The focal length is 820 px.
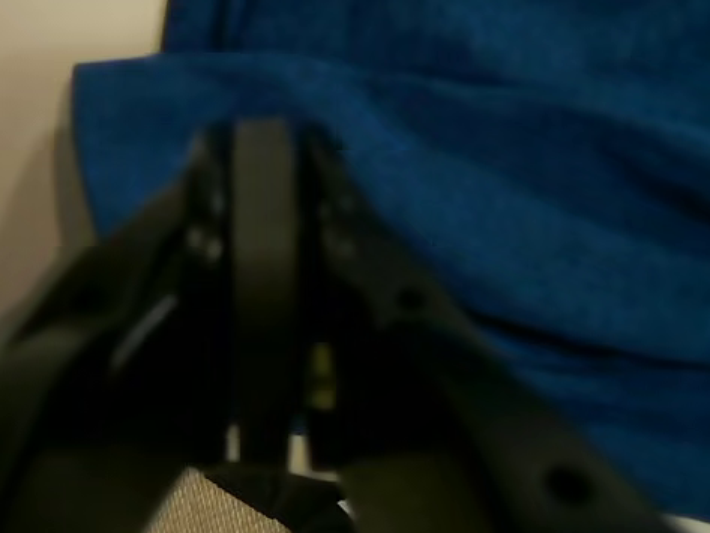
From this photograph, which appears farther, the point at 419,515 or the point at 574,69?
the point at 574,69

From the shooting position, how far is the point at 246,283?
96mm

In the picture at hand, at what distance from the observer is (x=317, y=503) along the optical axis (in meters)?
0.99

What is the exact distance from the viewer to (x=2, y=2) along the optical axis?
18.7 cm

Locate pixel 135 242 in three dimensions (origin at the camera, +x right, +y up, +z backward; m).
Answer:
(-0.025, 0.003, -0.089)

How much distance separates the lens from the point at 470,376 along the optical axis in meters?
0.07

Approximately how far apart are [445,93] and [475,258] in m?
0.04

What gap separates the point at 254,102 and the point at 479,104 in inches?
2.06

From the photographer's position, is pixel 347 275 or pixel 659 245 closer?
pixel 347 275

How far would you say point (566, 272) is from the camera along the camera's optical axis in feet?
0.64

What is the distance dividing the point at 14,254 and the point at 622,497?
16.8cm

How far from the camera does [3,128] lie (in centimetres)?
19.1

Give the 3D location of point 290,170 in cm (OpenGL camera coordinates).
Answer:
(-0.9, 1.3, -10.5)

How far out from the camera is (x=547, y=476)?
6.5 centimetres

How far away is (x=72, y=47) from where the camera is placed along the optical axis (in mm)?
189

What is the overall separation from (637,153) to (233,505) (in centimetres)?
88.2

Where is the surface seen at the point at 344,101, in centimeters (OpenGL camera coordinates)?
(-0.3, 3.9, -18.9)

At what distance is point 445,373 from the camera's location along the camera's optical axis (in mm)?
74

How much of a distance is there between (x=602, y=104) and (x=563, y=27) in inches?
0.79

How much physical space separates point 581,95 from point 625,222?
0.103 feet
